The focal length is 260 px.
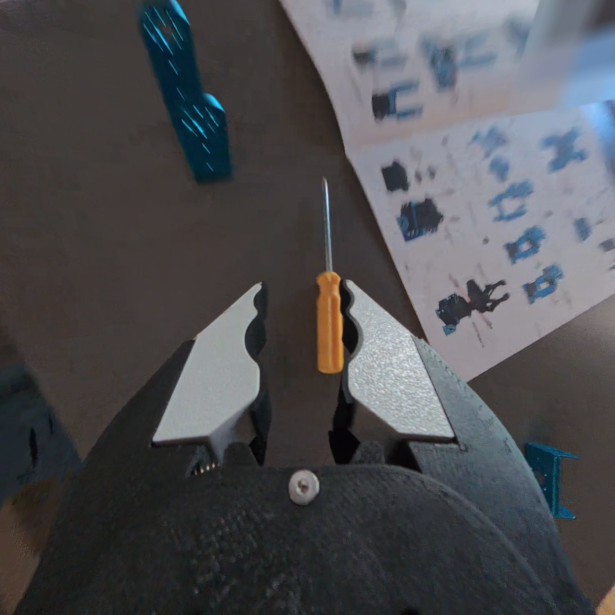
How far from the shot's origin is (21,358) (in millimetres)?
146

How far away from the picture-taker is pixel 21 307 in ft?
0.487

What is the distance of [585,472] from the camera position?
224 mm

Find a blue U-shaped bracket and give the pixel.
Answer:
(186,96)

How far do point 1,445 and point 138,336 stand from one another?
17.09 inches

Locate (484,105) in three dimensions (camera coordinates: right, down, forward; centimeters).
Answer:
(16.6, -19.0, 24.2)

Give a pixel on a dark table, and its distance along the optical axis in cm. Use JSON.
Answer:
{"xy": [100, 233], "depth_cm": 16.3}

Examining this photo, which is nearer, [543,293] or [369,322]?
[369,322]

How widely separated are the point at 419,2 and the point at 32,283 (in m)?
0.389

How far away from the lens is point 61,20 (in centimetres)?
17.4

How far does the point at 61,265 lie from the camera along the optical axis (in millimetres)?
156

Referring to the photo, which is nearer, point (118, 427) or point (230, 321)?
point (118, 427)

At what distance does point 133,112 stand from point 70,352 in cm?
16.3

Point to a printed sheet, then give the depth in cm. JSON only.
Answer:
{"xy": [482, 186], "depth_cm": 23.5}

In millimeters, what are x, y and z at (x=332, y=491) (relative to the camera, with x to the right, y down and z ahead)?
(5, 35, 49)

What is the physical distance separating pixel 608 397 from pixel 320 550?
344 mm

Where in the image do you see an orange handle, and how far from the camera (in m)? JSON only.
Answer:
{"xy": [329, 327], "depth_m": 0.173}

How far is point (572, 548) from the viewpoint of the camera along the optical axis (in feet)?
0.696

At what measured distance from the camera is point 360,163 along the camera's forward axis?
209 millimetres

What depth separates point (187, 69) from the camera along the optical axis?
0.512ft

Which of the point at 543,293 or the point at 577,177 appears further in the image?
the point at 577,177
